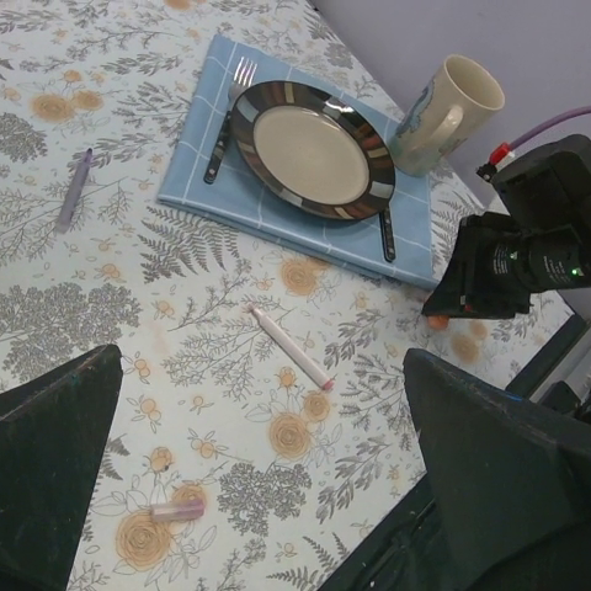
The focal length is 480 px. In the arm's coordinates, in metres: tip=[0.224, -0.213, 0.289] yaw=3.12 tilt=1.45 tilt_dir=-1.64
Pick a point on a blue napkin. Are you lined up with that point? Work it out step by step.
Blue napkin: at (239, 202)
Where the gripper would land if lowered straight down: (124, 500)
Error right in the picture ≈ 0.070 m
Error up in the picture ≈ 0.310 m
Picture right, in the arm's axes = (cos(yaw), sin(yaw)) = (cos(3.12), sin(3.12)) = (-1.000, 0.022)
Picture up, in the arm's axes = (-sin(yaw), cos(yaw)) = (-0.022, -1.000)
Move = error right * picture right + error up * picture up = 0.070 * (-1.000, 0.022) + 0.310 * (-0.022, -1.000) = (-0.077, -0.308) m
Target = tip + move = (0.224, -0.213) + (-0.077, -0.308) = (0.147, -0.521) m
Length of the move = sqrt((-0.077)^2 + (-0.308)^2) = 0.317 m
Lined up (within 0.02 m)? 0.317 >= 0.02, so no
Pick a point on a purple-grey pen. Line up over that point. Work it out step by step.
Purple-grey pen: at (80, 177)
Where the gripper would land if lowered straight down: (124, 500)
Error right in the picture ≈ -0.091 m
Error up in the picture ≈ 0.283 m
Picture right, in the arm's axes = (cos(yaw), sin(yaw)) = (cos(3.12), sin(3.12)) = (-1.000, 0.022)
Picture up, in the arm's axes = (-sin(yaw), cos(yaw)) = (-0.022, -1.000)
Move = error right * picture right + error up * picture up = -0.091 * (-1.000, 0.022) + 0.283 * (-0.022, -1.000) = (0.085, -0.285) m
Target = tip + move = (0.224, -0.213) + (0.085, -0.285) = (0.309, -0.498) m
Length of the move = sqrt(0.085^2 + (-0.285)^2) = 0.297 m
Lined up to begin with (within 0.02 m)? 0.297 >= 0.02, so no
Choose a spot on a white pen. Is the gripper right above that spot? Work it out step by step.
White pen: at (304, 362)
Where the gripper would land if lowered straight down: (124, 500)
Error right in the picture ≈ 0.148 m
Error up in the picture ≈ 0.135 m
Picture right, in the arm's axes = (cos(yaw), sin(yaw)) = (cos(3.12), sin(3.12)) = (-1.000, 0.022)
Picture up, in the arm's axes = (-sin(yaw), cos(yaw)) = (-0.022, -1.000)
Move = error right * picture right + error up * picture up = 0.148 * (-1.000, 0.022) + 0.135 * (-0.022, -1.000) = (-0.151, -0.132) m
Target = tip + move = (0.224, -0.213) + (-0.151, -0.132) = (0.073, -0.345) m
Length of the move = sqrt((-0.151)^2 + (-0.132)^2) = 0.201 m
Lined up (within 0.02 m)? 0.201 >= 0.02, so no
